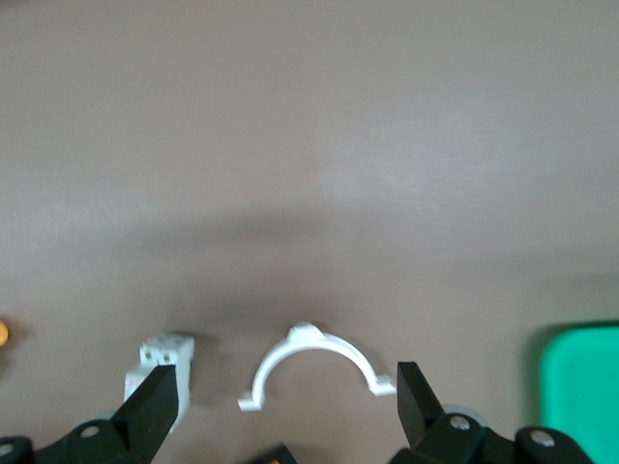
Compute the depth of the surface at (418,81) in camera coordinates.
Approximately 0.344 meters.
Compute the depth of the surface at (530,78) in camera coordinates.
Approximately 0.336 meters.
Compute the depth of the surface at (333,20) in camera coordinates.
Approximately 0.344 meters.
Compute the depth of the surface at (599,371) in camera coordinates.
Approximately 0.356 meters.
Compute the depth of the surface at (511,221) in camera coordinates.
Approximately 0.351 meters.
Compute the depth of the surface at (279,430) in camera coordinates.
Approximately 0.391 meters.
